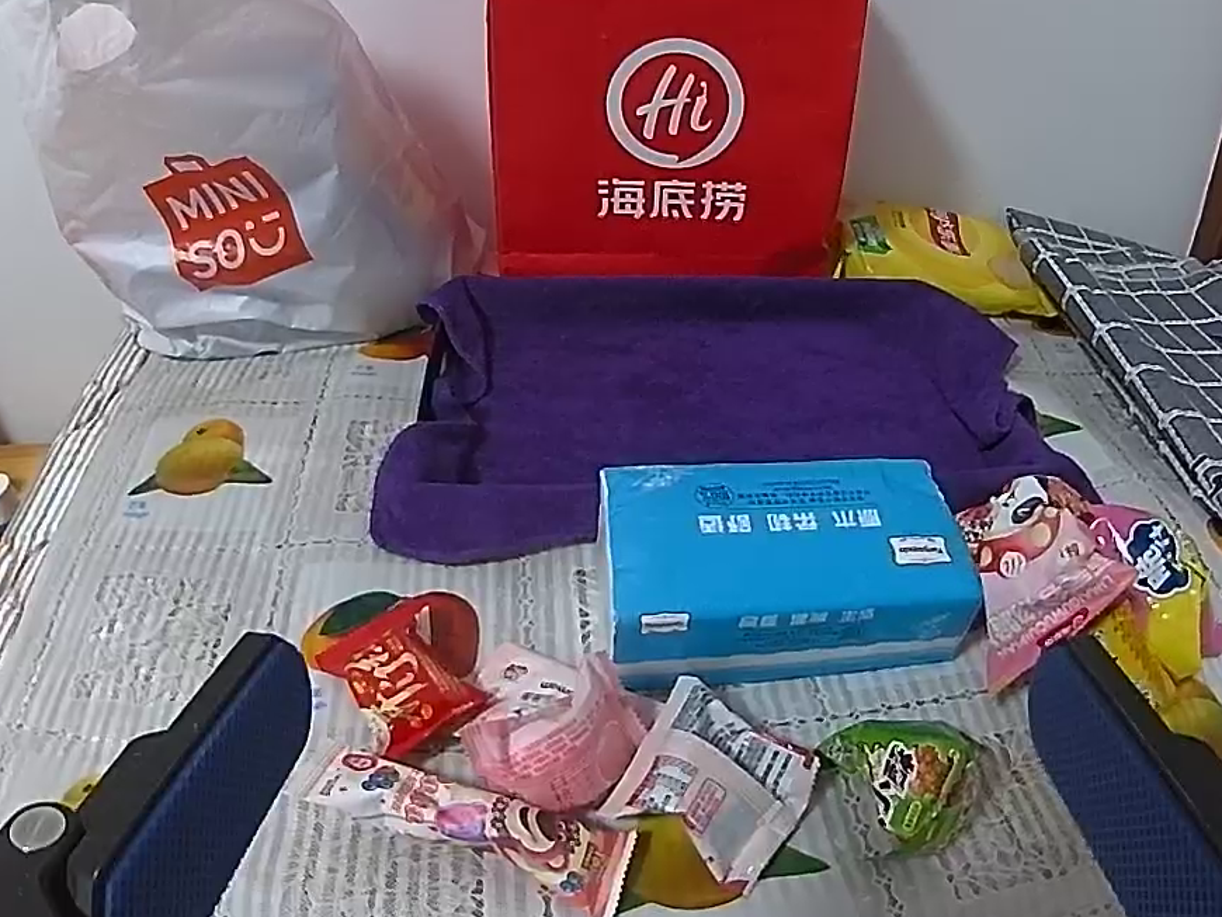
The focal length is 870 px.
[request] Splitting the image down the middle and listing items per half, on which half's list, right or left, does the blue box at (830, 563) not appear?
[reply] Left
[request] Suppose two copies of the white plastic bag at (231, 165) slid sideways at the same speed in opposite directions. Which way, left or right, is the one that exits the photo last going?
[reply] Right
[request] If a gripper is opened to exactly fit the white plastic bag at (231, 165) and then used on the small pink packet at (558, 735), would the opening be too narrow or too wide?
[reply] Too wide
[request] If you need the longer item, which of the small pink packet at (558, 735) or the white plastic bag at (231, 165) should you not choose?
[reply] The small pink packet
